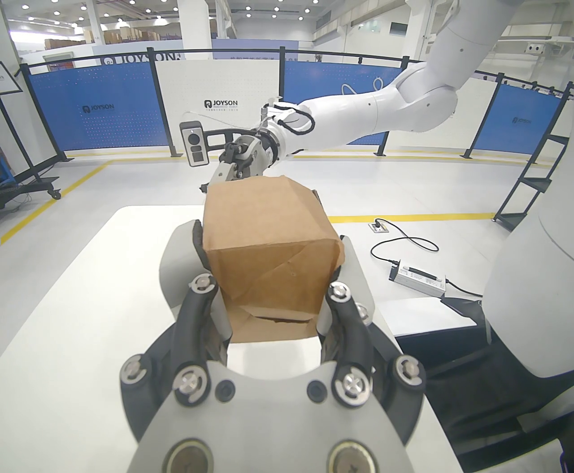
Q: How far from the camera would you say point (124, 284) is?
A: 394 mm
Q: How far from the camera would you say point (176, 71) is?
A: 2278 mm
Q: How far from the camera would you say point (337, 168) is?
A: 2624 mm
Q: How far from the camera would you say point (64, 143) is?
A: 2598 mm
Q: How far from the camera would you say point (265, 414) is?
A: 53 mm
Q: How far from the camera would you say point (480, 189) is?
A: 2186 mm
